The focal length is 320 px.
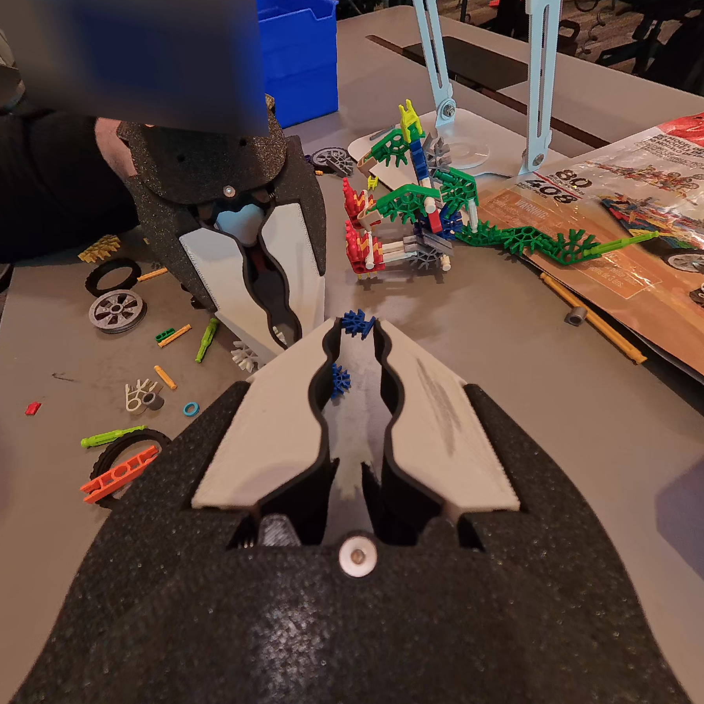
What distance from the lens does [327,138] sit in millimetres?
404

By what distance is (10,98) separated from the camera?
0.367 metres

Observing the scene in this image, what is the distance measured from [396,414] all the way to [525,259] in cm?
21.4

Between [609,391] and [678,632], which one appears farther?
[609,391]

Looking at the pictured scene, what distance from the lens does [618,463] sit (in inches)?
6.31

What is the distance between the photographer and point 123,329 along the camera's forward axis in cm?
25.2

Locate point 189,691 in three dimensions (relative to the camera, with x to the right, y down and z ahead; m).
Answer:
(-0.020, 0.041, 0.039)

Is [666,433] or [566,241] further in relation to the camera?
[566,241]

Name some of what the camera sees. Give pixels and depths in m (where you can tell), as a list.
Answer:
- white connector (245, 355)
- blue bin (298, 52): 0.374 m
- white lamp stand (452, 150)
- grey wheel (117, 309): 0.261 m
- printed bag (635, 223): 0.242 m

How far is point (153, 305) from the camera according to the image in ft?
0.878

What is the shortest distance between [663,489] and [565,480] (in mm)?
143

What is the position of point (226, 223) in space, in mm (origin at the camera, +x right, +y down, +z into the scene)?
(-72, -75, 187)

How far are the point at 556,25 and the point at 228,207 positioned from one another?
243 mm

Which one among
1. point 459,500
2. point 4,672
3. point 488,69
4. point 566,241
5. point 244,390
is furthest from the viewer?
point 488,69

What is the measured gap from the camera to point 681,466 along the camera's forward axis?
155 mm

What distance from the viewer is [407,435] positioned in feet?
0.256

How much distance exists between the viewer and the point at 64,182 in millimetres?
260

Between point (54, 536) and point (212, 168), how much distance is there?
0.212 m
